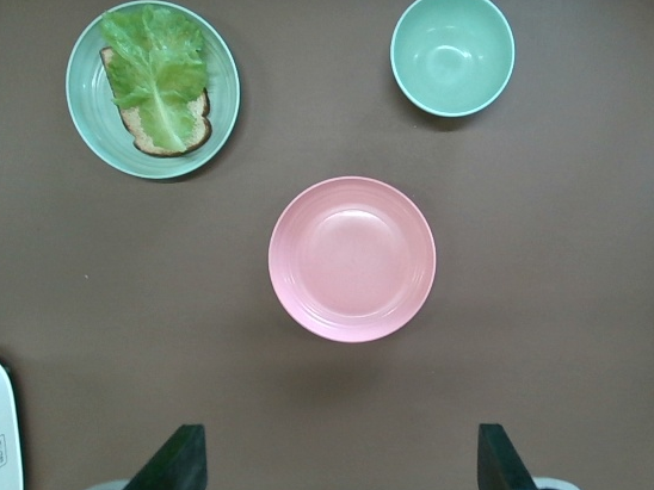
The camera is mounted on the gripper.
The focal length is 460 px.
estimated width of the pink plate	7.8 in
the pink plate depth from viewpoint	22.6 in
